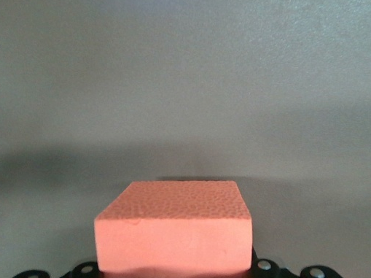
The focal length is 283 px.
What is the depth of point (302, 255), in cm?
18.6
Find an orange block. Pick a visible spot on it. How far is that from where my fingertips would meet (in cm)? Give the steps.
Where the fingertips would meet: pixel (183, 237), depth ≈ 16.4 cm
Orange block: pixel (175, 231), depth ≈ 10.7 cm
Forward = object depth - fingertip depth = 10.7 - 16.4 = -5.7 cm
Right of the fingertips ≈ 0.1 cm
Down from the fingertips ≈ -2.3 cm
Straight-line distance = √(forward² + right² + down²) = √((-5.7)² + 0.1² + (-2.3)²) = 6.1 cm
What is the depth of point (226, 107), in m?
0.173
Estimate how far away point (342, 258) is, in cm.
18.5
